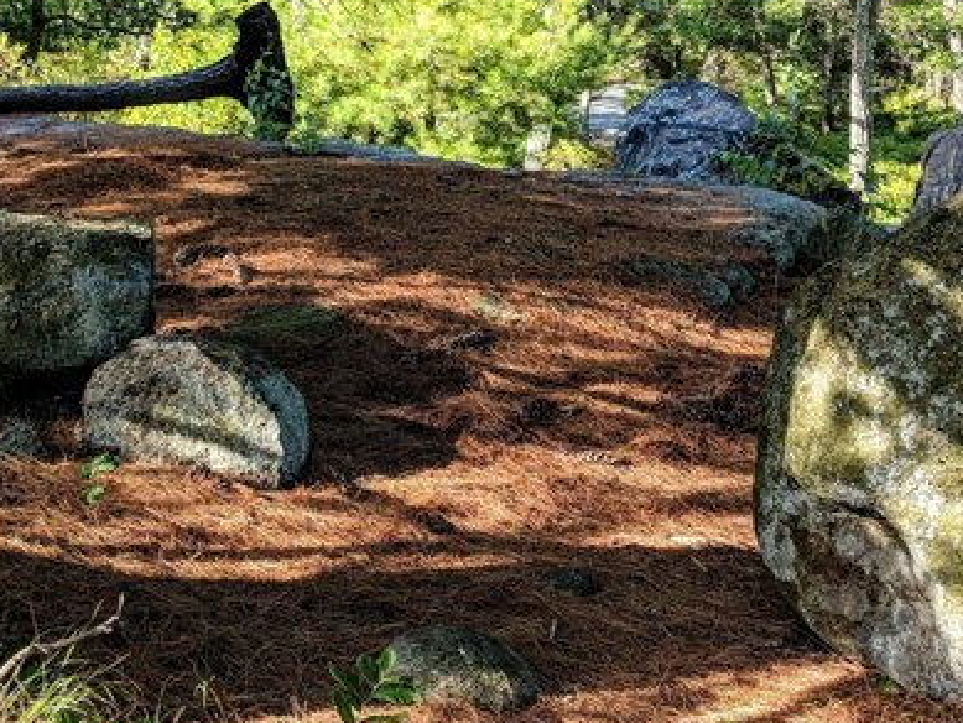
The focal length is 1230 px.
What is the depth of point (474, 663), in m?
2.896
